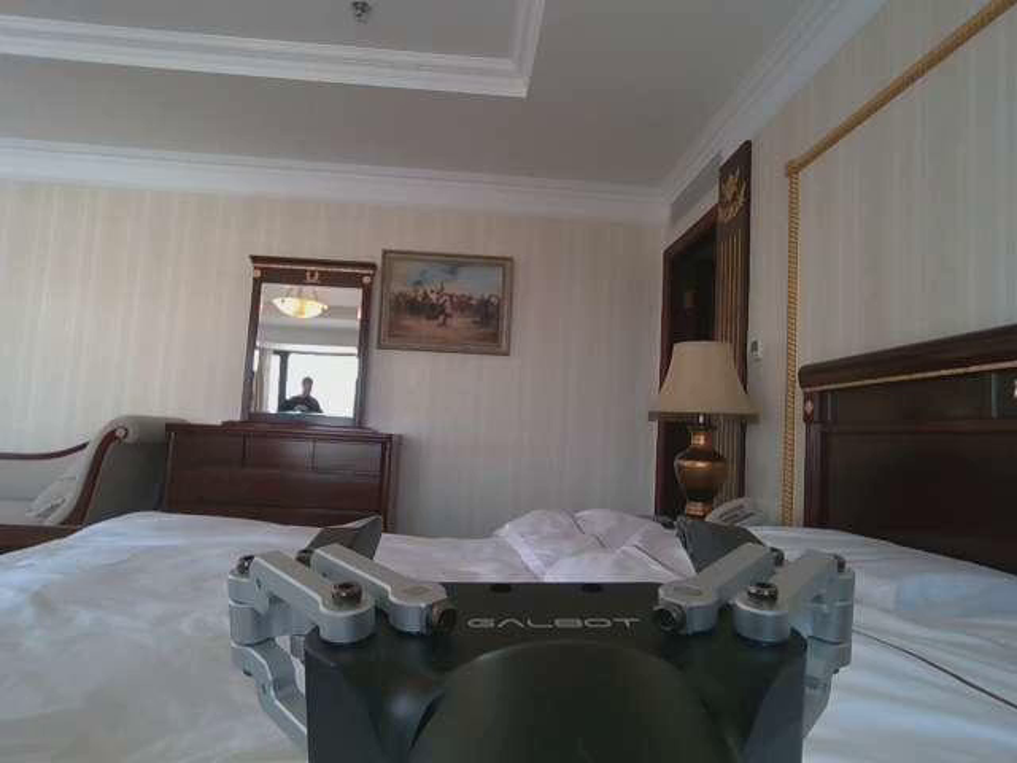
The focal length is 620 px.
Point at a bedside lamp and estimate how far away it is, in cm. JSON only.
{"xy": [701, 388], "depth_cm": 239.3}
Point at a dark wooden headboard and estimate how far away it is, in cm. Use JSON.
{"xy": [909, 425], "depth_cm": 158.7}
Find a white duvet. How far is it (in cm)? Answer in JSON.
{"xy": [115, 628], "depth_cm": 82.0}
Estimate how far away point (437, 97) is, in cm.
294.1
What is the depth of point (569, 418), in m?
3.75
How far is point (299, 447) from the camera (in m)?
3.18
